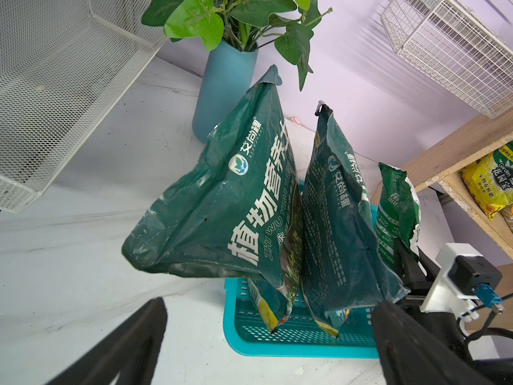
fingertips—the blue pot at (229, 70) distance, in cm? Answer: 35.2
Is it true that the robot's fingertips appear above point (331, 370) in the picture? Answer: yes
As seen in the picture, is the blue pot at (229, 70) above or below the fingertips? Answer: above
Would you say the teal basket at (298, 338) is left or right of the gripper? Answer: right
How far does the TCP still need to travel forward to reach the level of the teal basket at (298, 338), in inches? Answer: 4.6
